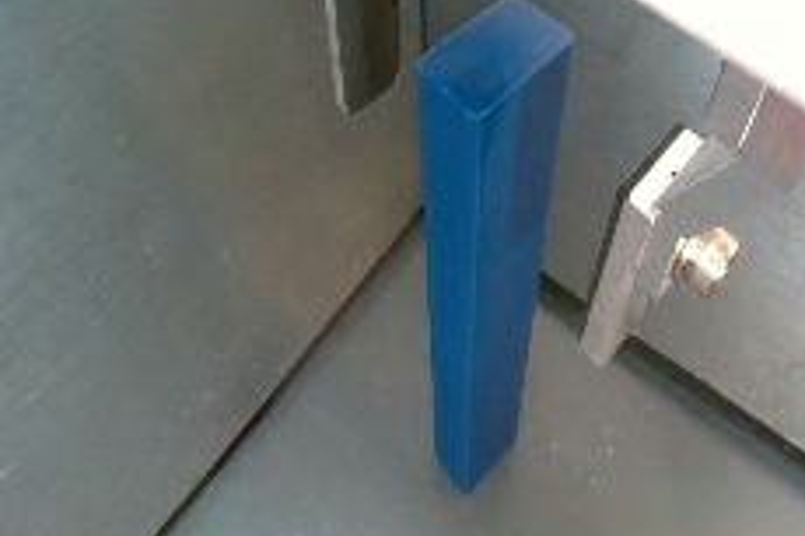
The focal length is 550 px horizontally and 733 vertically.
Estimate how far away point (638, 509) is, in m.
0.23
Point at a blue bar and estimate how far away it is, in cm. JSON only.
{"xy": [491, 89], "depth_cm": 11.7}
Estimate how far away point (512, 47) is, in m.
0.12
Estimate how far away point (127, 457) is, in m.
0.21
